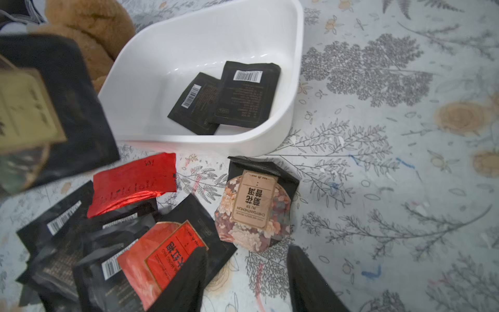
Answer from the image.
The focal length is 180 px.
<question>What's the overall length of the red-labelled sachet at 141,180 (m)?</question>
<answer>0.100</answer>
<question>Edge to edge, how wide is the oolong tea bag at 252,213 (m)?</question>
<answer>0.068</answer>
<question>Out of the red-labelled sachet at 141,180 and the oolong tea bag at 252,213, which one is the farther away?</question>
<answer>red-labelled sachet</answer>
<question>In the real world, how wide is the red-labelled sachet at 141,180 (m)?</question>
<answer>0.048</answer>
